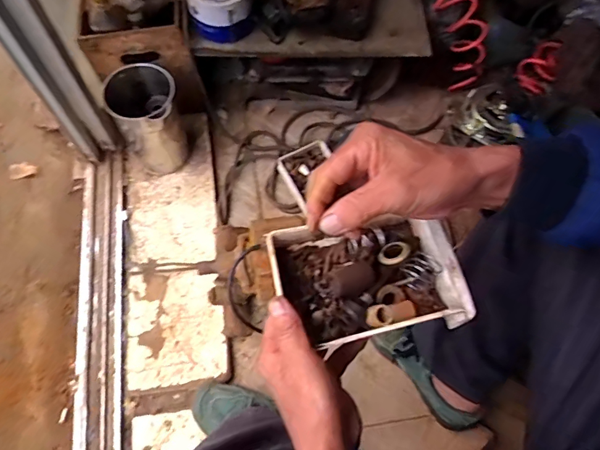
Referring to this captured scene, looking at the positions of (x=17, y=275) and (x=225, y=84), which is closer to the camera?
(x=17, y=275)

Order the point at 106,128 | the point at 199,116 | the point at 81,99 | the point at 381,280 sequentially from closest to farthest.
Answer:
the point at 381,280 < the point at 81,99 < the point at 106,128 < the point at 199,116

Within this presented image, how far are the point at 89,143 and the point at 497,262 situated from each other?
2.614 ft

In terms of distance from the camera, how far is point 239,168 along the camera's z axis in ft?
3.04

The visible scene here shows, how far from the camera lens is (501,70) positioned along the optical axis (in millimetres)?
1030

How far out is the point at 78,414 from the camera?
0.71 metres

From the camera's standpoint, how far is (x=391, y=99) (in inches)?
40.49

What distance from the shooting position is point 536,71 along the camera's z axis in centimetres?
89.7

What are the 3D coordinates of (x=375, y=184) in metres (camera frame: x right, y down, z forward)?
(0.053, -0.030, 0.304)

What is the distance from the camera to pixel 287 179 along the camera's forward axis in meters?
0.91

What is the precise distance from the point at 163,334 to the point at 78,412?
0.18 m

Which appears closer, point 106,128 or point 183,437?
point 183,437

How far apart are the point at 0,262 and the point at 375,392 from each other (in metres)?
0.74

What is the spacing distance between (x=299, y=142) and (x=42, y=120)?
0.59 metres

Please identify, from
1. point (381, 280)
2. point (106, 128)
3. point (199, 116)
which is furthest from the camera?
point (199, 116)

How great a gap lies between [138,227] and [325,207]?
0.65 metres

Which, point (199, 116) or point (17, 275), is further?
point (199, 116)

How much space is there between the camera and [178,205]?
35.15 inches

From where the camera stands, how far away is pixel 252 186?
36.96 inches

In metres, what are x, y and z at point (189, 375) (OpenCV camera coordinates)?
(-0.200, 0.270, 0.758)

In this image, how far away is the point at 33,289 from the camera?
0.78m

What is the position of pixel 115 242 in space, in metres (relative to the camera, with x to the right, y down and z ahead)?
(-0.374, 0.034, 0.834)

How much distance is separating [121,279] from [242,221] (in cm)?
26.9
